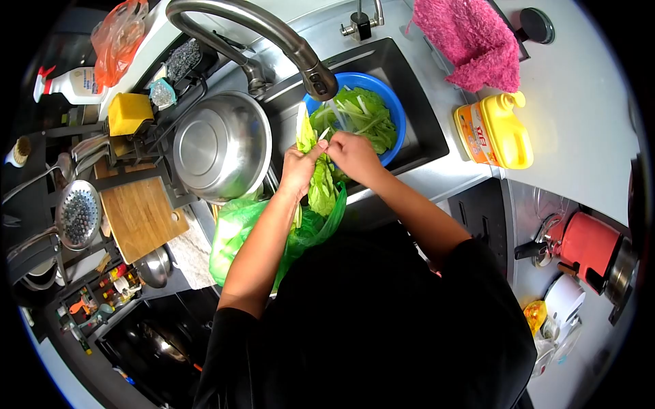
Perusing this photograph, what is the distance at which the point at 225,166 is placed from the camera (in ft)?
1.485

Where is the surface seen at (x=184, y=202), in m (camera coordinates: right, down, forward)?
(-0.423, -0.014, 0.531)

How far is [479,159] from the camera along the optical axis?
18.06 inches

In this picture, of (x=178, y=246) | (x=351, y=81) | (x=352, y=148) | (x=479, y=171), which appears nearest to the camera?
(x=352, y=148)

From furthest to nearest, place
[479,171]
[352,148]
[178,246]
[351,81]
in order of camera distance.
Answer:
[178,246], [351,81], [479,171], [352,148]

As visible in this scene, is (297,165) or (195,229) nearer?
(297,165)

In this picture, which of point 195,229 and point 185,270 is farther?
point 185,270

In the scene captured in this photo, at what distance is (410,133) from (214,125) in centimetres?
60.6

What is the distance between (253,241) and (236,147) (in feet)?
0.766

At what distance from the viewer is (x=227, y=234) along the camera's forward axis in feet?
1.613

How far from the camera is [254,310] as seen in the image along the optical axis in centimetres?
30.6

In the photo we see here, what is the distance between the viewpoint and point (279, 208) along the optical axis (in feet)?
1.245

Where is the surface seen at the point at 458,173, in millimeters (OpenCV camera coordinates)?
(356, -88, 469)

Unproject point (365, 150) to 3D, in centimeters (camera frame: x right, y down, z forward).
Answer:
(7.5, -10.2, 37.1)

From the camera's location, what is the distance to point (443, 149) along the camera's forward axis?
0.478 m

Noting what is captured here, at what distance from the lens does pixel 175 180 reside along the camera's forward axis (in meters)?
0.559

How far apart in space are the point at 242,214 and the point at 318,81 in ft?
1.162

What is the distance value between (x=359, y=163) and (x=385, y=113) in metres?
0.325

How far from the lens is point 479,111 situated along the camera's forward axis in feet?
0.971

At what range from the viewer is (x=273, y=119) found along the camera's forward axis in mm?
679

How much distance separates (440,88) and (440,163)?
21.0 centimetres

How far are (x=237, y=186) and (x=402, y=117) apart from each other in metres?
0.508

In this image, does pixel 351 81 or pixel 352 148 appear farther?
pixel 351 81
